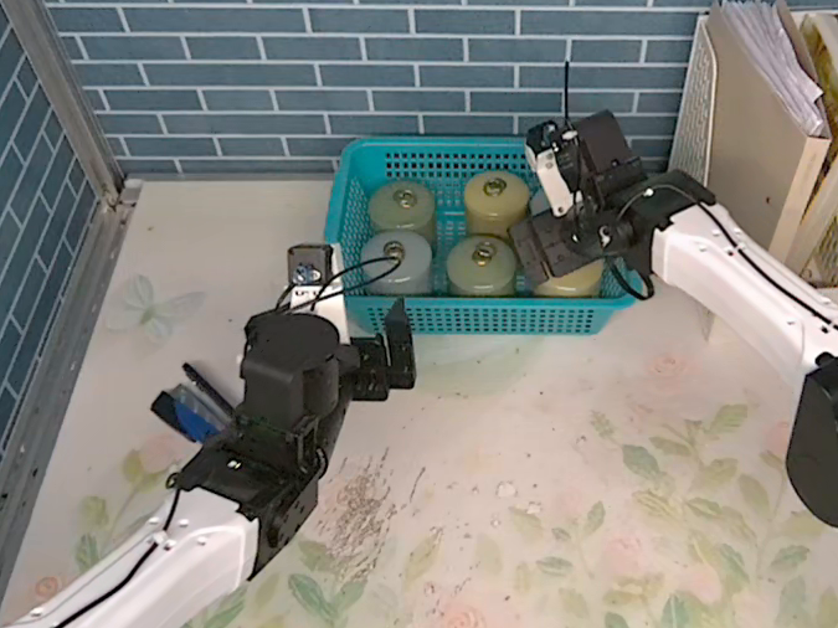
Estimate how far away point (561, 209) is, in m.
0.916
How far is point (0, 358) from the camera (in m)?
1.016
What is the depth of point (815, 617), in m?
0.875
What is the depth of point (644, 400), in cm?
103.5
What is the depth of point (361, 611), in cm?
87.5
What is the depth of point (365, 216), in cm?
109.2
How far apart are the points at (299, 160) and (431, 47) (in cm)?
26.5
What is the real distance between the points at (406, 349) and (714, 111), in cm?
45.5
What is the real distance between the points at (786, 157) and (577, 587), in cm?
46.2
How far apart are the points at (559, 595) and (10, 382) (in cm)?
66.0
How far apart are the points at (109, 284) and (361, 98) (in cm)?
39.0
